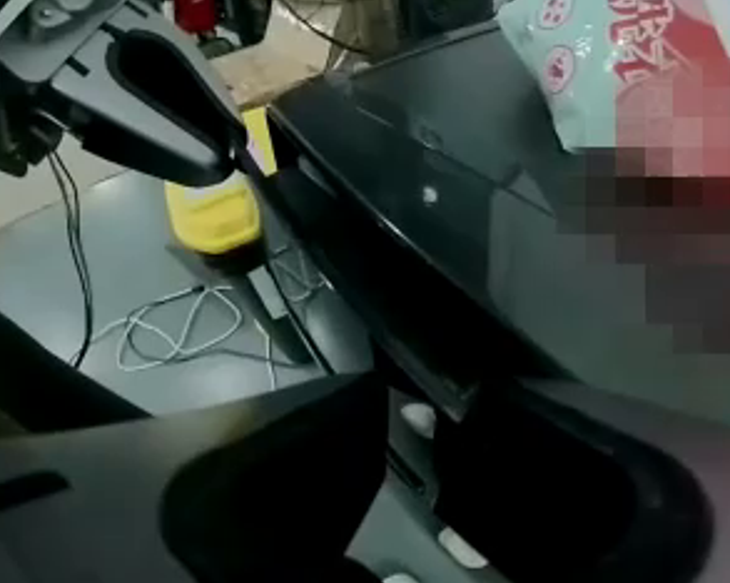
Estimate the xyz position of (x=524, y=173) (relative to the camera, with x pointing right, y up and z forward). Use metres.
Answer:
(0.066, 0.048, 0.140)

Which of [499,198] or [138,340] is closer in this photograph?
[499,198]

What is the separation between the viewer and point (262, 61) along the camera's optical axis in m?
1.180

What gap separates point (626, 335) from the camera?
9.2 cm

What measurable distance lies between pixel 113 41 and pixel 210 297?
1.104 m

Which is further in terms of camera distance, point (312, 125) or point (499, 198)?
point (312, 125)

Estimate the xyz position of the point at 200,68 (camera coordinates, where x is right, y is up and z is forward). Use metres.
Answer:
(-0.108, 0.131, 0.203)

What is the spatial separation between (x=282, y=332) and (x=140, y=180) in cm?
130.4

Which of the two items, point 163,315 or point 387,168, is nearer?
point 387,168

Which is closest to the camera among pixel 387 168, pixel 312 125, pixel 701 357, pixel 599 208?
pixel 701 357

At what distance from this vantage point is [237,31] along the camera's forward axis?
8.192 ft

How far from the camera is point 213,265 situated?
663 mm

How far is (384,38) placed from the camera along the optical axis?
3.503ft

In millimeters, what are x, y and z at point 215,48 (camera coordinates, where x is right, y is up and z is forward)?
(-1243, 1787, 2489)

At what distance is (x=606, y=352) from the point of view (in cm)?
9.1

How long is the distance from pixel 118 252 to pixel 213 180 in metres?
1.492

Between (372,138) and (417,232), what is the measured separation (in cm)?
6.7

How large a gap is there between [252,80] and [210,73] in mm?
1056

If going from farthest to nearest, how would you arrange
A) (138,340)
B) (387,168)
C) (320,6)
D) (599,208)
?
(138,340) → (320,6) → (387,168) → (599,208)

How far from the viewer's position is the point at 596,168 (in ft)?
0.444

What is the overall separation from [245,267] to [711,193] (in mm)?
671

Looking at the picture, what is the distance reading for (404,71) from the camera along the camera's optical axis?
0.715 ft

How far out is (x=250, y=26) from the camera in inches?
94.96
